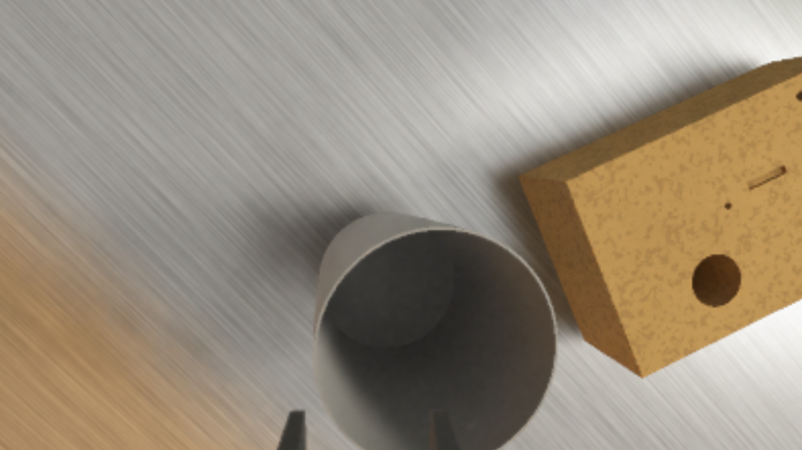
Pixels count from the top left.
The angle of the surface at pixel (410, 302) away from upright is 90°.
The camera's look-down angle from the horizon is 77°.
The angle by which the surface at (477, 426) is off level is 87°.
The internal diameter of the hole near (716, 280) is 2.9 cm.
